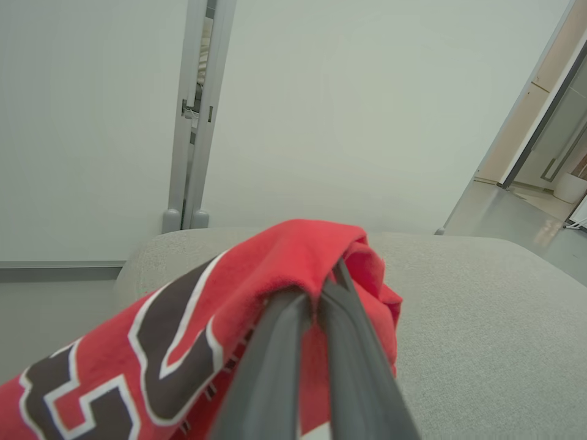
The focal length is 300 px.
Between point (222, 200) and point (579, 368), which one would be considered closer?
point (579, 368)

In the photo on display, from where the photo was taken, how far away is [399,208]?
3.524 ft

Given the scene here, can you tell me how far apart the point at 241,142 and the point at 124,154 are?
0.26m

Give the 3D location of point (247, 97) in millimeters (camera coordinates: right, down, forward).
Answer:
(-105, -283, 694)

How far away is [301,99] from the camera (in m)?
0.74

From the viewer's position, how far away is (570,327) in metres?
0.54

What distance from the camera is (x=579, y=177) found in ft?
12.24

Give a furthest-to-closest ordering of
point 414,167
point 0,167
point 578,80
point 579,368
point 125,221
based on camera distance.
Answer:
point 578,80, point 414,167, point 125,221, point 0,167, point 579,368

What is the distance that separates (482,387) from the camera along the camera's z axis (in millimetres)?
359

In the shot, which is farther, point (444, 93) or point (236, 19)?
point (444, 93)

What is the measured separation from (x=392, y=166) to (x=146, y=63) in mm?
726

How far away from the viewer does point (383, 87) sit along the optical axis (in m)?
0.80

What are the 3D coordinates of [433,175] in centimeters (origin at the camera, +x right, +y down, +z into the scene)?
(49.7, -15.7, 104.9)

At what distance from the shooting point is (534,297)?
600mm

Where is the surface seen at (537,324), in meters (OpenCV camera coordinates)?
(0.439, 0.189, 0.515)

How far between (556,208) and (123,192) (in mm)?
4595

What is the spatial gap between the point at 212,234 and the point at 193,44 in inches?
15.82

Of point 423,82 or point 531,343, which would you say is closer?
point 531,343

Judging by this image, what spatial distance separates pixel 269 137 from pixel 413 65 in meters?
0.44

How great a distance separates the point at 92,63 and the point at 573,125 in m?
5.07

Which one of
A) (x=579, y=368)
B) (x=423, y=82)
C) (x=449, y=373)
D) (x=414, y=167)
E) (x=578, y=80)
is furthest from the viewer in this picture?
(x=578, y=80)

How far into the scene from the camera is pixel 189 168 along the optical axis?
0.74 metres

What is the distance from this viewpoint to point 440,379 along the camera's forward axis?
0.35 metres
